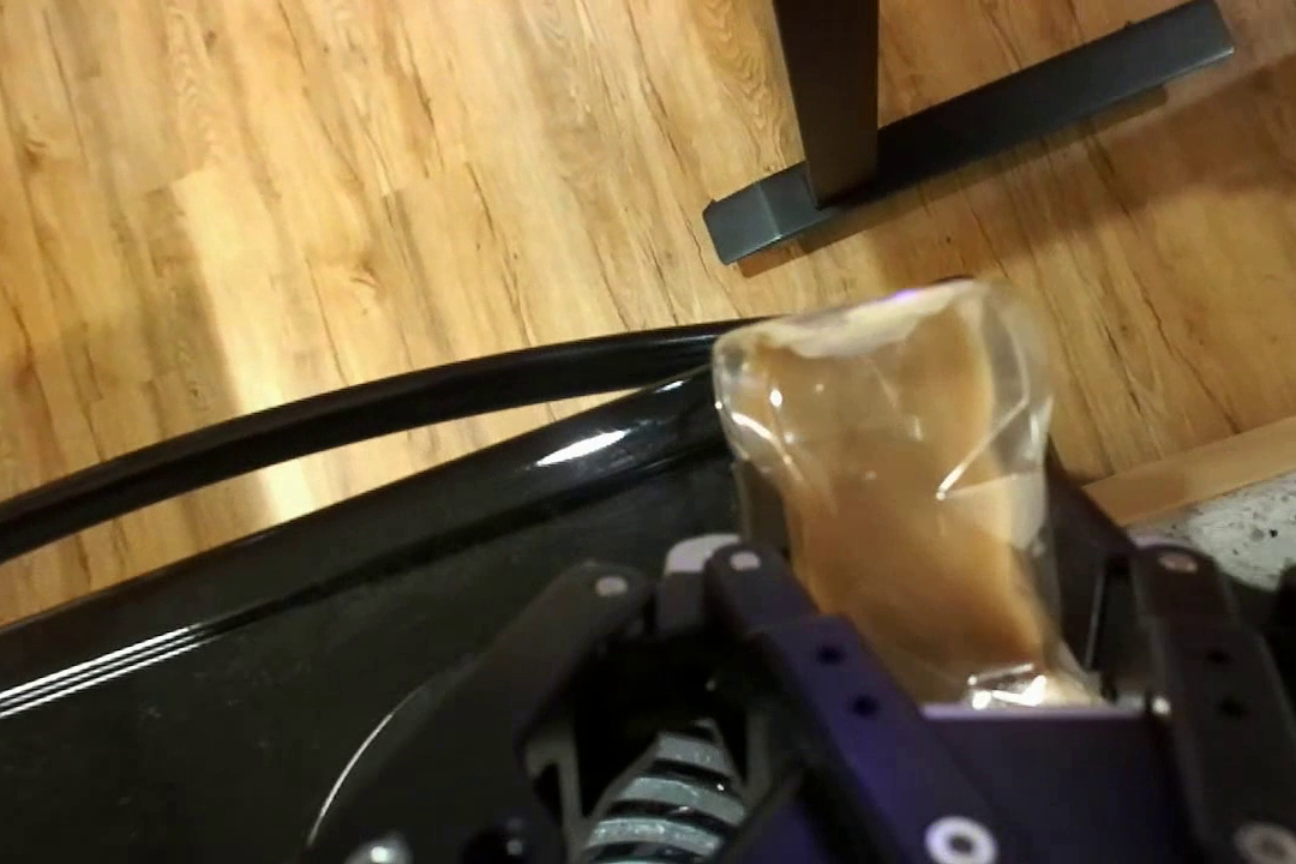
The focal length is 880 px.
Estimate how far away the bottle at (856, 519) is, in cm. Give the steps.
Physical span ≈ 5.3 cm
Endpoints: (753, 536), (1047, 489)
Apparent span = √((1047 - 753)² + (536 - 489)²) = 298 px
Distance = focal length × physical span / apparent span = 880 × 5.3 / 298 = 15.7 cm
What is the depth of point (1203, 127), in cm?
110.9
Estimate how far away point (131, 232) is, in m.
1.31
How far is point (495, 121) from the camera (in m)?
1.24
